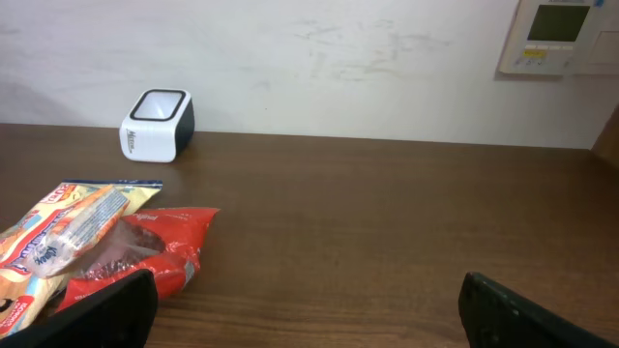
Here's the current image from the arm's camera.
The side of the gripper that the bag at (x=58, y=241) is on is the left.
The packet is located 23 cm from the end effector's fingertips.
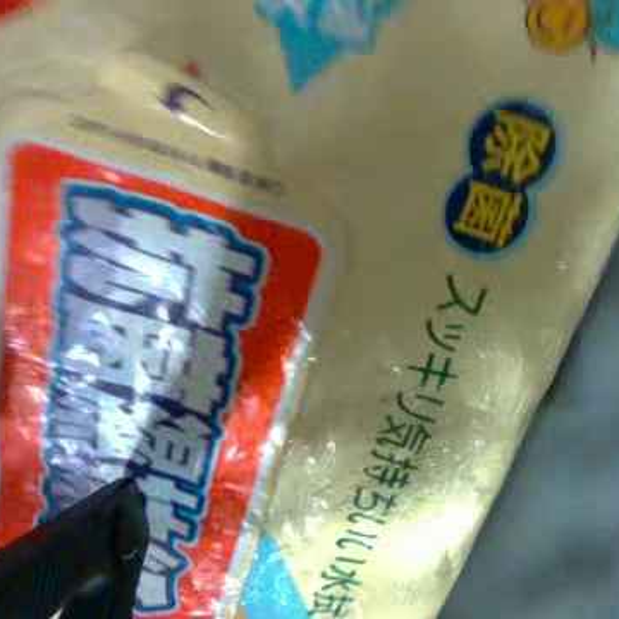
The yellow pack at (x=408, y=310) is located 3 cm from the end effector's fingertips.
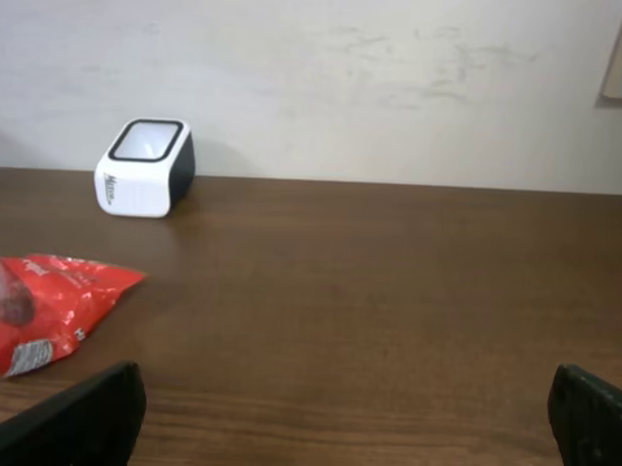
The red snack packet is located 31 cm from the end effector's fingertips.
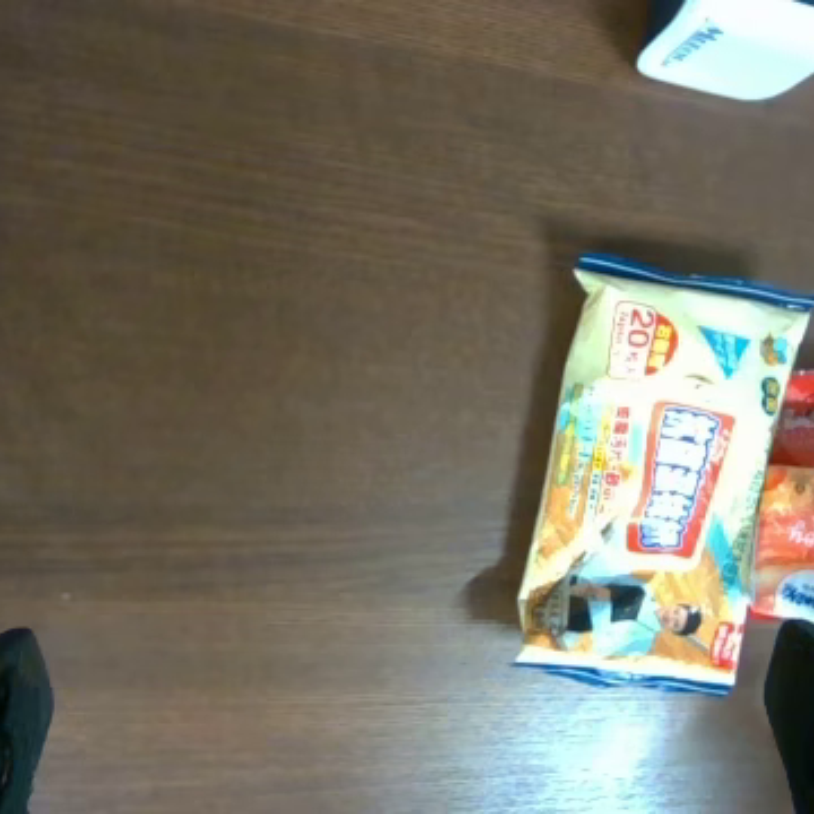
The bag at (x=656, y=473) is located 32 cm from the end effector's fingertips.
